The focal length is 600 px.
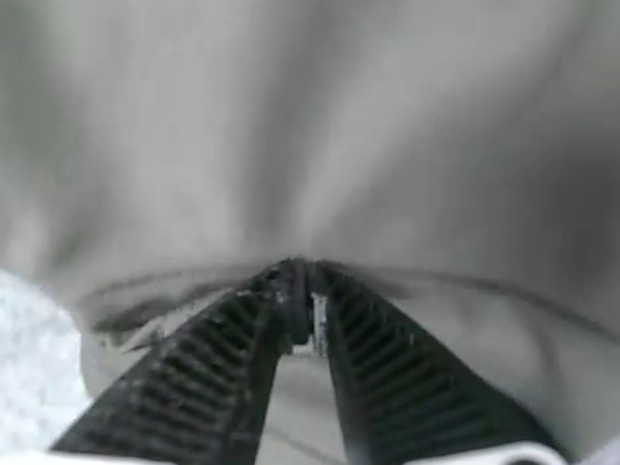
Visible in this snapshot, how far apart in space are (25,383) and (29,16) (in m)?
0.107

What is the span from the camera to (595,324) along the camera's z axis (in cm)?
13.7

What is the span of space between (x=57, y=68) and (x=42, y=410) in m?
0.109

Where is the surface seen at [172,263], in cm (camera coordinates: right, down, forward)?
(-3.2, 0.7, 14.1)

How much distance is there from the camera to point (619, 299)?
13.2cm

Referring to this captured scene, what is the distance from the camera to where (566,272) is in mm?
131

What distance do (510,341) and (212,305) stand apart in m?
0.071

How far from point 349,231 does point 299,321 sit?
0.072 ft

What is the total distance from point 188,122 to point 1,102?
36mm

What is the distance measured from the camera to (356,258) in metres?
0.134

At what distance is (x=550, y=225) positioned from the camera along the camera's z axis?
124 millimetres

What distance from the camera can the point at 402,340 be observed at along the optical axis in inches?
4.14

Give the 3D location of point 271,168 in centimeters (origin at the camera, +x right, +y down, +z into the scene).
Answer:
(-0.8, -1.3, 12.4)

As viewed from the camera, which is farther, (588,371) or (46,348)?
(46,348)

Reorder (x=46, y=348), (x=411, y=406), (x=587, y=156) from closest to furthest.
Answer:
(x=411, y=406) → (x=587, y=156) → (x=46, y=348)

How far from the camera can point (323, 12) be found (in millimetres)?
105

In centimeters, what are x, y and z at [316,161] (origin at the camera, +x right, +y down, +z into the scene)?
(0.1, -1.4, 12.2)

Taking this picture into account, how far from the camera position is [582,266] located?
5.08 inches

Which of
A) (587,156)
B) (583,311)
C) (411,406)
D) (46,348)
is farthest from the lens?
(46,348)

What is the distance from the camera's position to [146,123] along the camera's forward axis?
0.123 meters

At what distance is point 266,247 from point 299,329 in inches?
0.79

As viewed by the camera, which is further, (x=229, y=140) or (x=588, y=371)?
(x=588, y=371)
